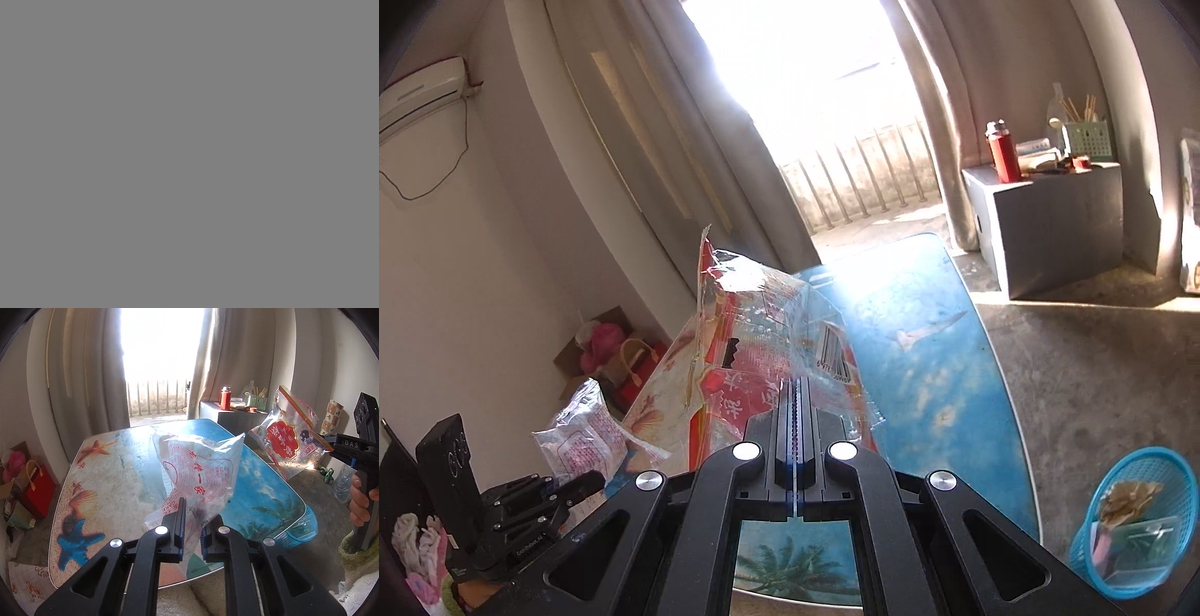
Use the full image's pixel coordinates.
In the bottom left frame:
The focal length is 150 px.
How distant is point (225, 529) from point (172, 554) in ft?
0.106

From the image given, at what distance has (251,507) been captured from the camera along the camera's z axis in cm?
28.2

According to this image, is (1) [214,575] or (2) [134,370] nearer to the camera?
(1) [214,575]

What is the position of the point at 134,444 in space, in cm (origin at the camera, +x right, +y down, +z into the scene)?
(-18.9, -8.0, 46.8)

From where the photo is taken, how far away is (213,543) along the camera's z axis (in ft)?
0.230

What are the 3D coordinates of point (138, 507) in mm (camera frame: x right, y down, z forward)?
(-104, 79, 274)

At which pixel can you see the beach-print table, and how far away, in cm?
(114, 473), 34.5 cm

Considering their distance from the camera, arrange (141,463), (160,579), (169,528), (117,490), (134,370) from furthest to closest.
(134,370) → (141,463) → (117,490) → (160,579) → (169,528)

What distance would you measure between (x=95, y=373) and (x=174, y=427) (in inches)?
33.00

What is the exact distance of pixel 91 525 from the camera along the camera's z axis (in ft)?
0.735

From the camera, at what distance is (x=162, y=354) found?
1.625 metres

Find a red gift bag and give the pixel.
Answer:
[40,490]

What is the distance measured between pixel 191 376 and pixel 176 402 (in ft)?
3.585

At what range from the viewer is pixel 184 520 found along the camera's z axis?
87mm

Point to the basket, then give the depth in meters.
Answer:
(301, 528), 0.516 meters

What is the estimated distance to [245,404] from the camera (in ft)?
3.720

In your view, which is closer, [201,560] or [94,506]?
[201,560]

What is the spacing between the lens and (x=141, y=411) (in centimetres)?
212.4

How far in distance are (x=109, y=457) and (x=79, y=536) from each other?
265 mm

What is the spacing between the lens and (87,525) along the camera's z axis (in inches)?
8.74
